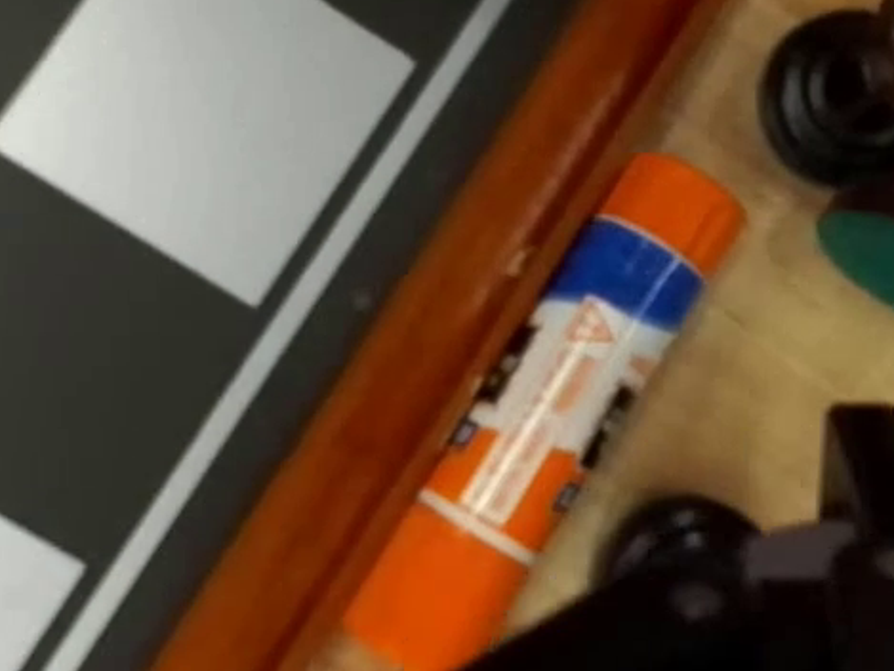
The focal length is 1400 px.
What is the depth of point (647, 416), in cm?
21.8
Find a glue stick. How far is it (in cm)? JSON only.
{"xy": [584, 353], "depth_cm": 19.7}
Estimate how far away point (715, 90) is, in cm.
22.3
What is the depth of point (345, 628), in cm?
19.4
